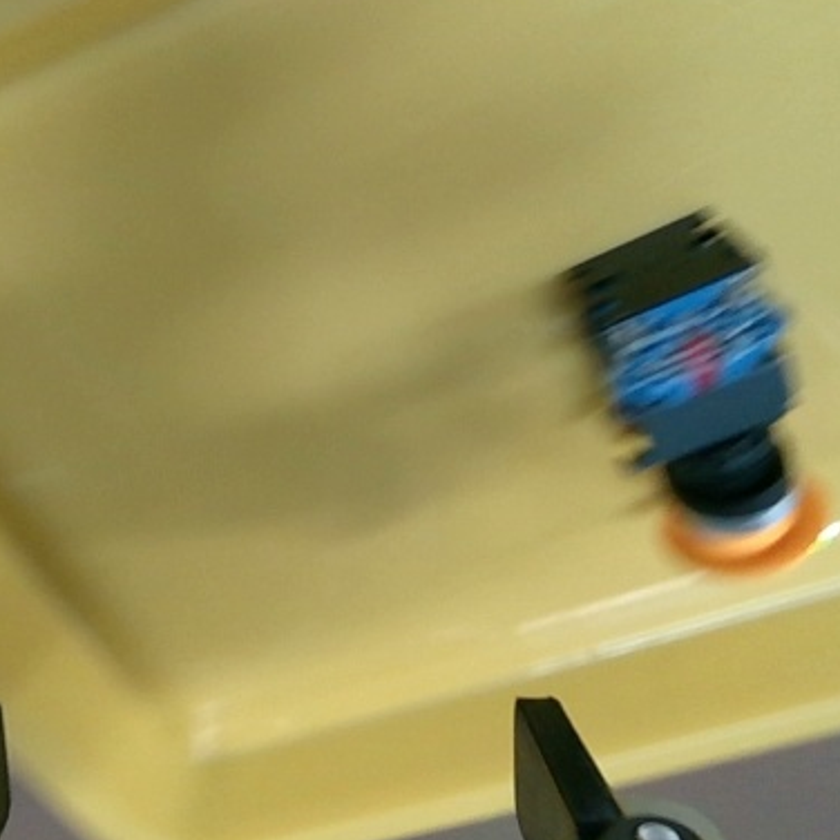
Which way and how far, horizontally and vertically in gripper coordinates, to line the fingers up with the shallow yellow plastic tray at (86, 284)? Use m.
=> To center the shallow yellow plastic tray at (86, 284) on the tool axis, the gripper moves 0.041 meters to the left and 0.082 meters up.
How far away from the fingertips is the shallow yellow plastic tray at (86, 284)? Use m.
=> The shallow yellow plastic tray sits 0.100 meters from the gripper's fingertips.
